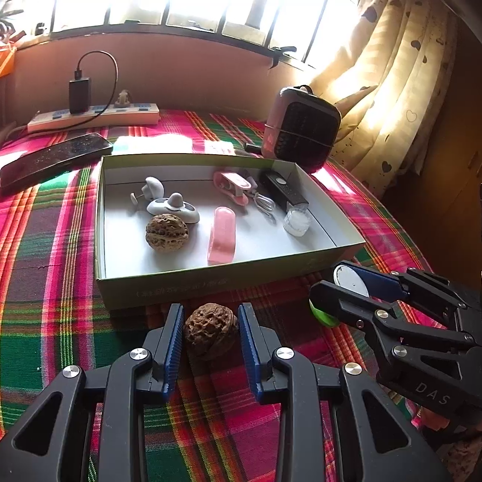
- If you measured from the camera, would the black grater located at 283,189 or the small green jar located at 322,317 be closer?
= small green jar
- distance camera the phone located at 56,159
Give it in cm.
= 22.0
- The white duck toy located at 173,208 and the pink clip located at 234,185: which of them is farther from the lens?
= pink clip
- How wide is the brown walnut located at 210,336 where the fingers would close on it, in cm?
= 3.0
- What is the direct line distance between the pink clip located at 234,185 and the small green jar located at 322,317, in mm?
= 157
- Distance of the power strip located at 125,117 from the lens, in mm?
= 337
